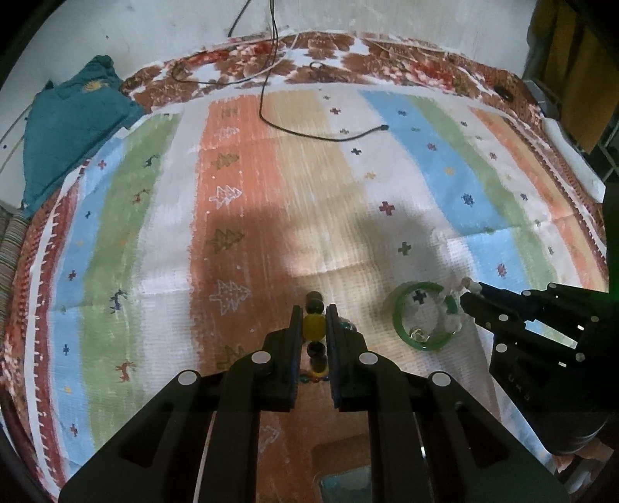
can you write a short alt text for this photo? a black robot gripper reaches over a bed with a colorful cover, with a green ring and some beads lying on it.
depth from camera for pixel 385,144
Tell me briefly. Approximately 13.2 in.
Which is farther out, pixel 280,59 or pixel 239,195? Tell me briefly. Pixel 280,59 is further.
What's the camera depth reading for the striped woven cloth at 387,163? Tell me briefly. I'd say 12.4 in.
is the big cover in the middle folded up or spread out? it's spread out flat.
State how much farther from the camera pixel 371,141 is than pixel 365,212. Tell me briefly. Something like 2.6 in.
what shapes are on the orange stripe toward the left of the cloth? little outlined trees
